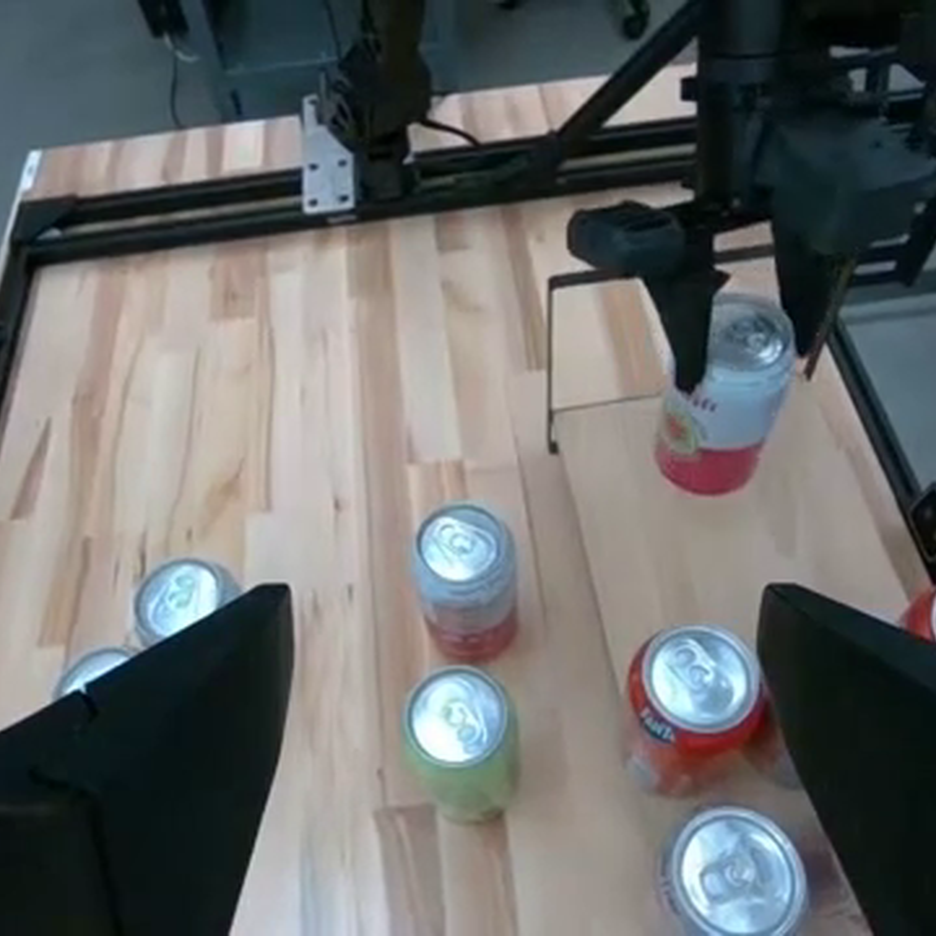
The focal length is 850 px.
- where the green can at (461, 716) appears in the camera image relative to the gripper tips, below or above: below
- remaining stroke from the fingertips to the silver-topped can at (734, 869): 17.7 centimeters
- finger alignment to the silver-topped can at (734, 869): 10.8 centimeters to the right, then 21.7 centimeters down
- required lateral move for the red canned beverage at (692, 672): right
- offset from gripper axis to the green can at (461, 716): 0.5 centimeters to the left, then 21.3 centimeters down
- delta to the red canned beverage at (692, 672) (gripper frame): 10.5 centimeters to the right, then 16.8 centimeters down, then 25.0 centimeters forward
